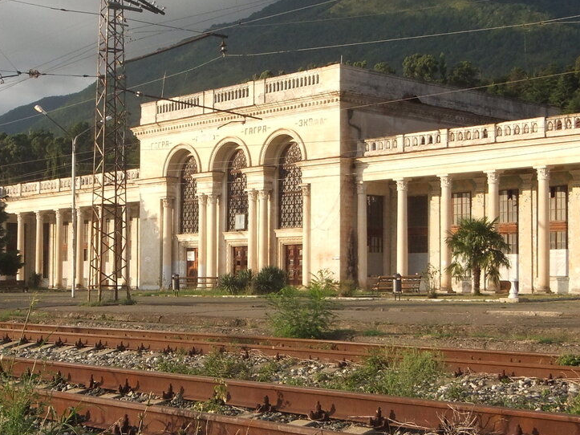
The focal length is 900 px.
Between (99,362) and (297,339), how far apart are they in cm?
377

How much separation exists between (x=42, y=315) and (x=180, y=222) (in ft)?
68.4

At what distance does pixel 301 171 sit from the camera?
132ft

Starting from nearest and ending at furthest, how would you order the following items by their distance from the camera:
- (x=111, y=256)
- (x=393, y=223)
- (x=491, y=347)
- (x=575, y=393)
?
(x=575, y=393)
(x=491, y=347)
(x=393, y=223)
(x=111, y=256)

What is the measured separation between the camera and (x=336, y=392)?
27.7 feet

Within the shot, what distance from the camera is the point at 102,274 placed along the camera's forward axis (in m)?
30.4

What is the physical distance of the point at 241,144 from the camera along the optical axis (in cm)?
4248

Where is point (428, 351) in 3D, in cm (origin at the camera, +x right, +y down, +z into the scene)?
(191, 184, 1241)

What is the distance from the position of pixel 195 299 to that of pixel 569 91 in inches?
2184

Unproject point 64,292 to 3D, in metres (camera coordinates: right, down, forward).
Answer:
(-11.62, 3.86, 46.25)

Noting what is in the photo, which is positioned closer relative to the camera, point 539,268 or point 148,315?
point 148,315

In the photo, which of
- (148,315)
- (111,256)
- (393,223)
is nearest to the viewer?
(148,315)

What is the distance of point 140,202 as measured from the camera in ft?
159

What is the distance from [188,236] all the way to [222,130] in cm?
630

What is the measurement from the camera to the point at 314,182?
39.5 m

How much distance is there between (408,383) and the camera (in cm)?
960

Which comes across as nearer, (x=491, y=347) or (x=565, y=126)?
(x=491, y=347)

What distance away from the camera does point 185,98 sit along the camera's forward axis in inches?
1756

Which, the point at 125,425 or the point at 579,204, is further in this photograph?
the point at 579,204

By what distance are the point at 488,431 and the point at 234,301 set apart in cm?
2511

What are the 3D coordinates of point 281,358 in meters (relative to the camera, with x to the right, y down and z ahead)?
(-0.13, 2.18, 13.96)

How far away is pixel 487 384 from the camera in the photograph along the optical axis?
11.2 meters

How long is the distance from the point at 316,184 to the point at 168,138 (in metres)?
10.6
